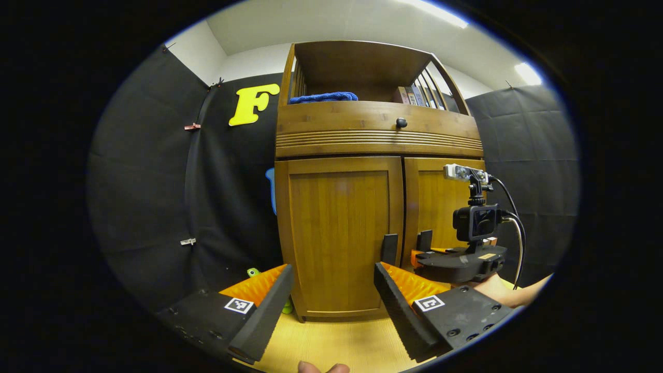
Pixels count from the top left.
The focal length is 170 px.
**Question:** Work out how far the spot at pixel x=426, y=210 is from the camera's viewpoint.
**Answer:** 35 centimetres

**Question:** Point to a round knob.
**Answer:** x=401, y=123

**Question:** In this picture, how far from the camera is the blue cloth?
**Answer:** 40 centimetres

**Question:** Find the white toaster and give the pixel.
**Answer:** I can't answer that: there isn't a white toaster in the photo.

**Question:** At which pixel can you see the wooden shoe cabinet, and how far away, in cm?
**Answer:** x=378, y=140, 35 centimetres

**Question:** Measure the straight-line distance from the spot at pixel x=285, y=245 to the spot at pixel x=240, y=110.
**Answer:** 92 centimetres

